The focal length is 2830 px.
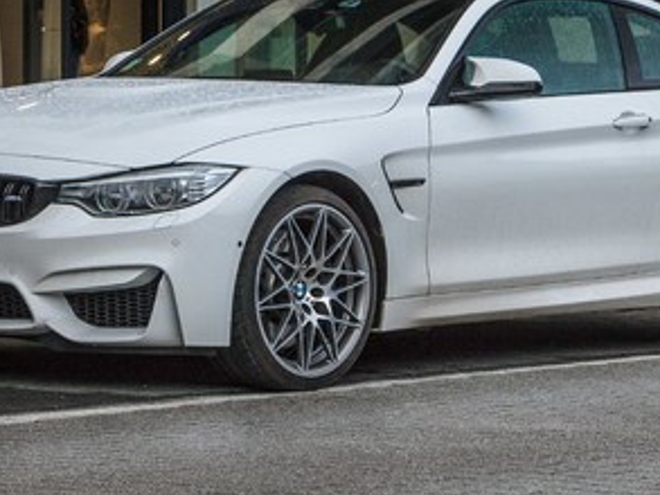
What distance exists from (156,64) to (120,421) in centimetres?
264

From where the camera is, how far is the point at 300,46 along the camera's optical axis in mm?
11317

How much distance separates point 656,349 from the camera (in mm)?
12324

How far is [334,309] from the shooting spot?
34.3 ft

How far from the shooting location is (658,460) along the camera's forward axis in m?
8.61

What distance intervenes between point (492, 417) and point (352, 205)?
3.99 feet

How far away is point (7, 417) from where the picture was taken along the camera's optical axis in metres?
9.47

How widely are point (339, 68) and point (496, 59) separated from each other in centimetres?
62

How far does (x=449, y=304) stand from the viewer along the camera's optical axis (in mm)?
10985

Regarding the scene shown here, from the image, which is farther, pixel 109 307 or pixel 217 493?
pixel 109 307

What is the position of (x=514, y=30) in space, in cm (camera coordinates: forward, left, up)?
(1156, -76, 89)

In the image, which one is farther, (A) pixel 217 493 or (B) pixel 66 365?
(B) pixel 66 365

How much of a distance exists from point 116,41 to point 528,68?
8.38 m

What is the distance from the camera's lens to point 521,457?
28.3ft

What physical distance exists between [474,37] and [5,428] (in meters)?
3.03

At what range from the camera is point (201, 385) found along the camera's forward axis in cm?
1049

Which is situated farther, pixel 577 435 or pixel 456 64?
pixel 456 64

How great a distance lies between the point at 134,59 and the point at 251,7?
536 millimetres

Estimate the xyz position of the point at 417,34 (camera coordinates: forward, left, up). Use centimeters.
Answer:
(1124, -35, 85)

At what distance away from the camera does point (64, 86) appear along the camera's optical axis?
441 inches

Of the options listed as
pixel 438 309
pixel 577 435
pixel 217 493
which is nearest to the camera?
pixel 217 493

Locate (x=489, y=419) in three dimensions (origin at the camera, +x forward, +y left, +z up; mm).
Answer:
(9616, -543, -585)

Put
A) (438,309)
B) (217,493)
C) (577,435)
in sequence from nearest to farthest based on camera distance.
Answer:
1. (217,493)
2. (577,435)
3. (438,309)
